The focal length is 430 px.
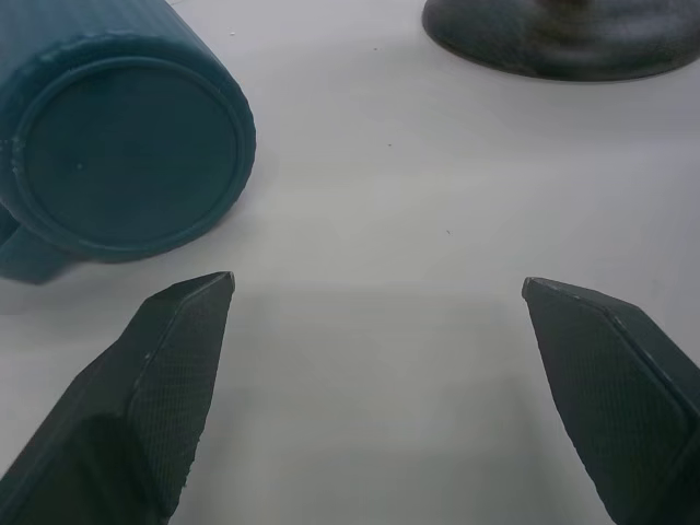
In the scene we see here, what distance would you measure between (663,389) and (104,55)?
0.386ft

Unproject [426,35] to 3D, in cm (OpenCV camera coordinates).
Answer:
(4.5, -13.6, 25.5)

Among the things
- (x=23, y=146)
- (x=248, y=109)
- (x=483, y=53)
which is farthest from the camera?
(x=483, y=53)

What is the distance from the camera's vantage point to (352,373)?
4.39 inches

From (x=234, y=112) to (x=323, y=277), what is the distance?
0.173 feet

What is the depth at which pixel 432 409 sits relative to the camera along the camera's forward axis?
103mm

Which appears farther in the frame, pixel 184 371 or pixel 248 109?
pixel 248 109

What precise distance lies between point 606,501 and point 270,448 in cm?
6.6

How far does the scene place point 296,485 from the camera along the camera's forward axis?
9.3 centimetres

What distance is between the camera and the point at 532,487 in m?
0.084

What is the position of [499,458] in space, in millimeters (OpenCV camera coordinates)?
(32, 41, 91)

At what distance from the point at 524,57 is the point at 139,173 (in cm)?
19.7

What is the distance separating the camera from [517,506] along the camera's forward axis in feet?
0.271

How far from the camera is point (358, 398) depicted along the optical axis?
10.7 cm

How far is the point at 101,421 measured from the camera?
5.6 centimetres

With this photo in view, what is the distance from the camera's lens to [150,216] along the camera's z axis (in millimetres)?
121

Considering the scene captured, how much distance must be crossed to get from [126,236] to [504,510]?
115 millimetres

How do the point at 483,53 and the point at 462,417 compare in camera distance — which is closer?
the point at 462,417

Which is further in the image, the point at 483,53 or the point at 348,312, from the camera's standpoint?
the point at 483,53

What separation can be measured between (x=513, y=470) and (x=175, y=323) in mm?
72

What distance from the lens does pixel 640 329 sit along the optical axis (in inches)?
2.72

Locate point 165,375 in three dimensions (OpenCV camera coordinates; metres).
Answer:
(-0.028, 0.017, 0.066)

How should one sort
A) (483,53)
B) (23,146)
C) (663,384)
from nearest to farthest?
(663,384) < (23,146) < (483,53)
